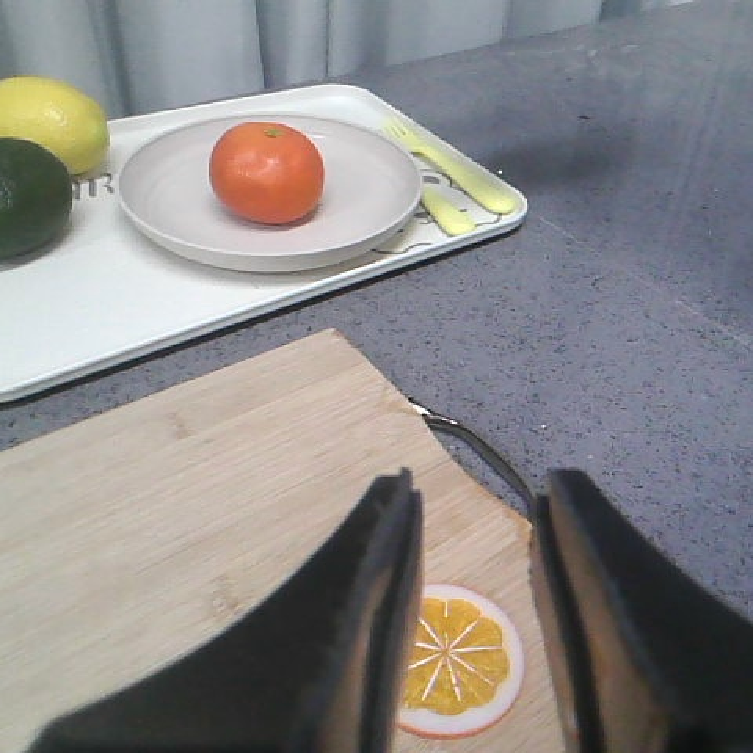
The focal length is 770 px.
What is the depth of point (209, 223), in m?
0.515
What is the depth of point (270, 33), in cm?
70.4
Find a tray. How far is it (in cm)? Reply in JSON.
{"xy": [102, 298], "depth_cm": 44.1}
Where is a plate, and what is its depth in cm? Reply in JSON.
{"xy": [371, 196], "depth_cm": 56.3}
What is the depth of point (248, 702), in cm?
6.5
